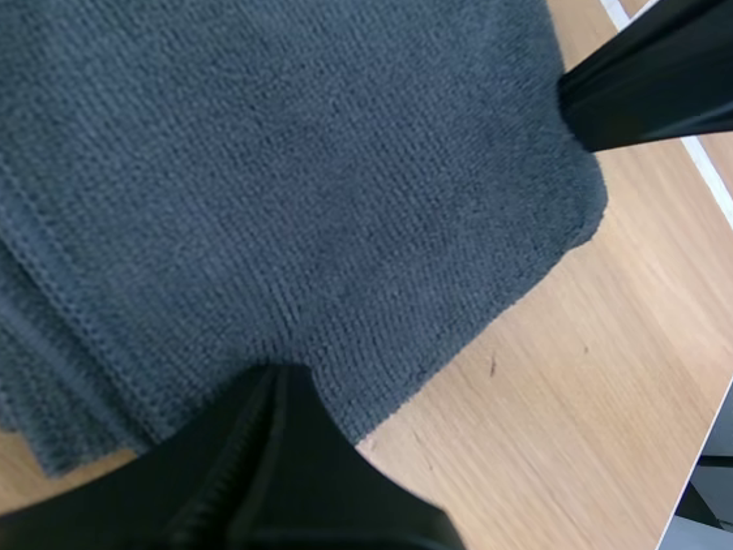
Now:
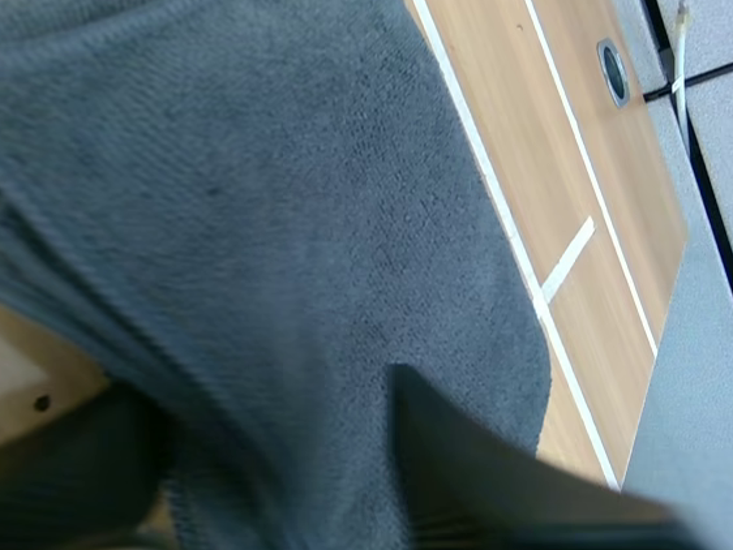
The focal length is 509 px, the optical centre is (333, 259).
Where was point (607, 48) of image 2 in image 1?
out of view
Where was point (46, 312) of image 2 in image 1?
on the gripper
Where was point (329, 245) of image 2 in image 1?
out of view
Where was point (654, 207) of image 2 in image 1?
out of view
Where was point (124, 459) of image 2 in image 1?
on the gripper
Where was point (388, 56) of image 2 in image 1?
out of view
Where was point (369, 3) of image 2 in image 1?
out of view
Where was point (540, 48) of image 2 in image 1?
out of view
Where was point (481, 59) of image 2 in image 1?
out of view
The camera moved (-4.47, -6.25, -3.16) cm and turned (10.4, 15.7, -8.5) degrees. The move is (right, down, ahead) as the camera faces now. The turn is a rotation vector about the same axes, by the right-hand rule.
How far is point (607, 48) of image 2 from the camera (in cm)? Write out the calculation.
In image 1: out of view, so can't triangulate
Estimated depth ≈ 51.9 cm
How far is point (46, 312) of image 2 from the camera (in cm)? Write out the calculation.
In image 1: it moves with the camera, so can't triangulate
Estimated depth ≈ 9.8 cm
